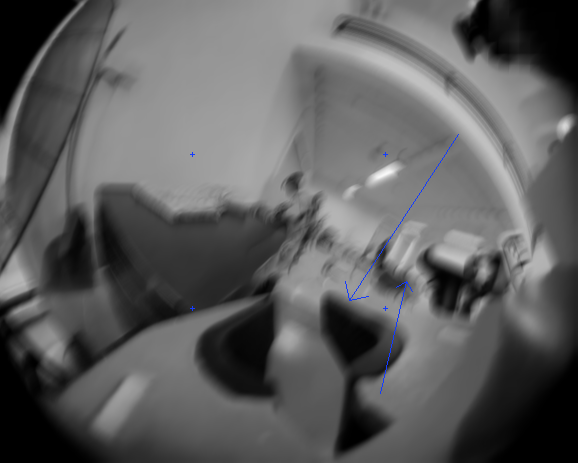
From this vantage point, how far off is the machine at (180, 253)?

0.6 feet

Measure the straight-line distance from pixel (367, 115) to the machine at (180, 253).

7.6 feet

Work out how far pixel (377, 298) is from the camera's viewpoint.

9.3 feet

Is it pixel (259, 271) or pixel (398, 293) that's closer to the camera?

pixel (259, 271)

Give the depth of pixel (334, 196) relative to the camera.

14.9 feet

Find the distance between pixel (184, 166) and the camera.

2.0 feet

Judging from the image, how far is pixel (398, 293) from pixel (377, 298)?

5.0 feet

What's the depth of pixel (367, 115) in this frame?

4.5 feet

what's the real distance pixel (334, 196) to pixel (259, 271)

15.4 feet

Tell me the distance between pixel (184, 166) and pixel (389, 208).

17.8 feet

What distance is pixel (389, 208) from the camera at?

13.9 feet

